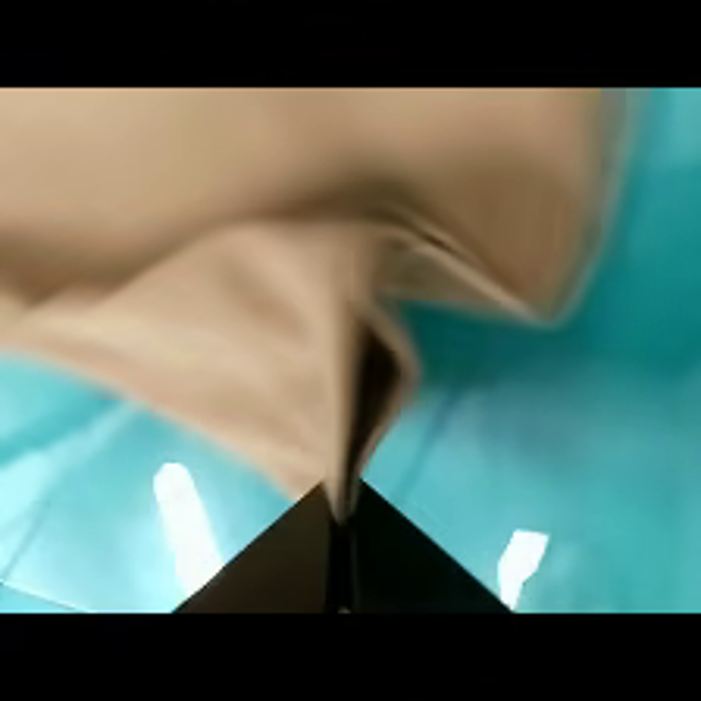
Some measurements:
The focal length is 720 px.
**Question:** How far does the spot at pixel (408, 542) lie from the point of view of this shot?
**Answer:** Approximately 12.9 cm

